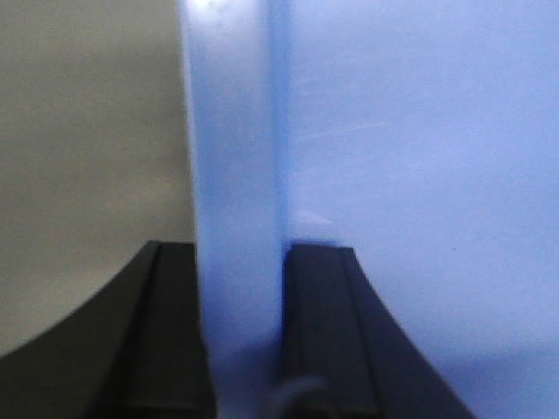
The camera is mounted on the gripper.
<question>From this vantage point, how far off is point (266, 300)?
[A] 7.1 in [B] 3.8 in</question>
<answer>[B]</answer>
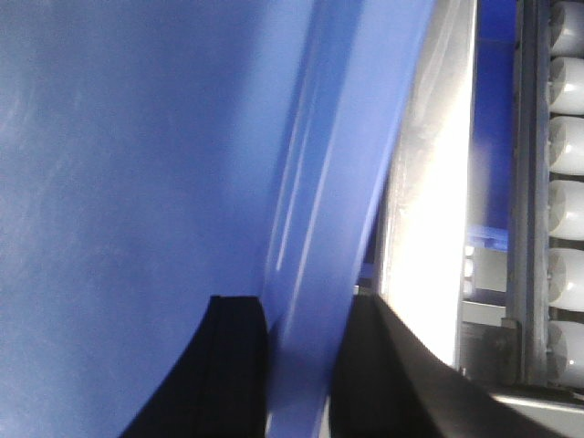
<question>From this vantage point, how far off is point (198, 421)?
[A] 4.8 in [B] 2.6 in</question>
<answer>[B]</answer>
